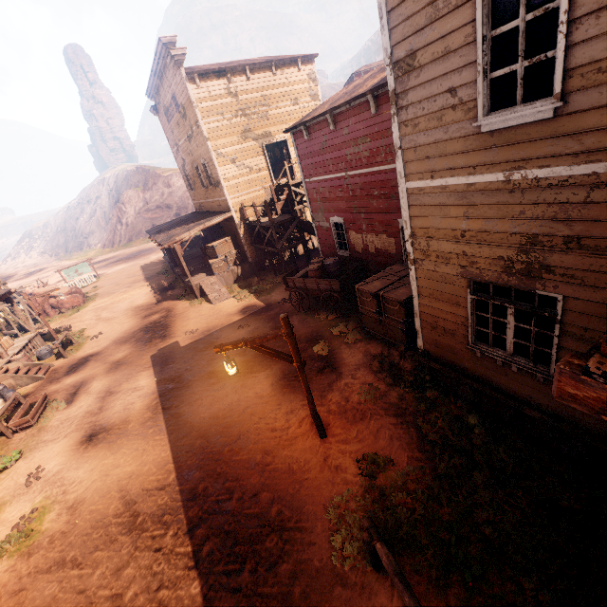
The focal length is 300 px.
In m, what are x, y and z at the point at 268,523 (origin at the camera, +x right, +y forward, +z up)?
(-0.67, 5.87, -4.25)

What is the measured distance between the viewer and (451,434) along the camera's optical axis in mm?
6473

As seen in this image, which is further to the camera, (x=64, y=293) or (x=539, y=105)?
(x=64, y=293)

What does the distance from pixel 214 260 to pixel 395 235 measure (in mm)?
11826

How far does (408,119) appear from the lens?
16.7ft

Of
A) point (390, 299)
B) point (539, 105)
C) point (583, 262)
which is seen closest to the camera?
point (539, 105)

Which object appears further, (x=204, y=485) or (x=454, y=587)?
(x=204, y=485)

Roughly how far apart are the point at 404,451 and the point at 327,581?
2.69m

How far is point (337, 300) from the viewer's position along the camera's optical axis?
38.5 ft

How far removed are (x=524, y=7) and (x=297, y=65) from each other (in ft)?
60.3

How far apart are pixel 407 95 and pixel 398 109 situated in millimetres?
262

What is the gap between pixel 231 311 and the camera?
15570 mm

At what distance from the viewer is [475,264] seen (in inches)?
205

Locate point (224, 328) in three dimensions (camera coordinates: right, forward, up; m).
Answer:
(-3.65, 14.00, -1.16)

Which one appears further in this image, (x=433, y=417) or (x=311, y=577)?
(x=433, y=417)

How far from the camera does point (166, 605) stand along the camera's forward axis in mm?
5113

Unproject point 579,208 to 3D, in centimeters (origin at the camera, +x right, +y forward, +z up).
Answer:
(338, 371, 116)

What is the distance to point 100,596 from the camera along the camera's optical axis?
5.51m

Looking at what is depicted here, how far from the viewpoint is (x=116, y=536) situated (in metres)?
6.43

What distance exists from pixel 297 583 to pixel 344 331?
7312 millimetres

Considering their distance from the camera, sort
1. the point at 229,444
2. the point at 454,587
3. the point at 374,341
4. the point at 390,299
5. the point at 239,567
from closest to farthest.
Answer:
the point at 454,587 → the point at 239,567 → the point at 229,444 → the point at 390,299 → the point at 374,341

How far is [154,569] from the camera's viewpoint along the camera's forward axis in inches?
222

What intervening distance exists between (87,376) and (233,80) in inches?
657
